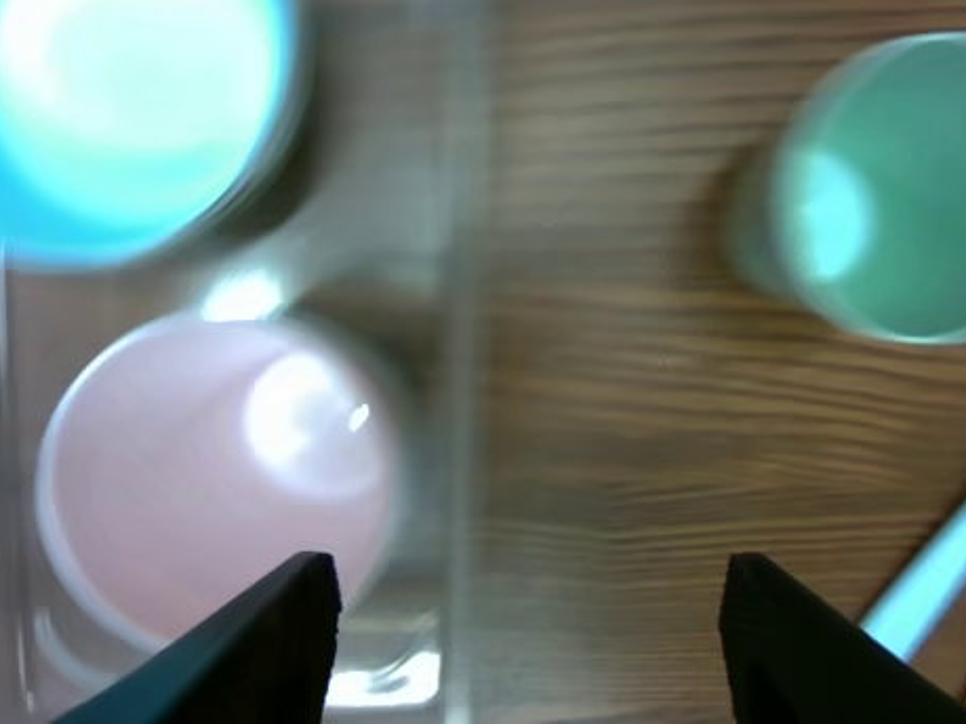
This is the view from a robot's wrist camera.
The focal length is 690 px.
<question>What planar move lines the claw up with the blue bowl seen at (76, 95), no forward motion?
A) 14.1 cm to the left / 5.3 cm up
B) 14.1 cm to the right / 5.3 cm up
C) 14.1 cm to the left / 5.3 cm down
D) 14.1 cm to the right / 5.3 cm down</question>
<answer>A</answer>
<question>Sideways and up-down adjustment to point the claw at the green cup seen at (924, 205)?
A) 13.2 cm to the right / 2.0 cm up
B) 13.2 cm to the left / 2.0 cm up</question>
<answer>A</answer>
<question>Please estimate how far the green cup seen at (924, 205) lies ahead of the gripper tips along its pointing axis.
A) 14.9 cm
B) 5.8 cm
C) 23.9 cm
D) 9.3 cm</question>
<answer>A</answer>
<question>Depth to the blue bowl seen at (76, 95), please.
A) 10.1 cm
B) 21.5 cm
C) 4.8 cm
D) 45.5 cm</question>
<answer>B</answer>
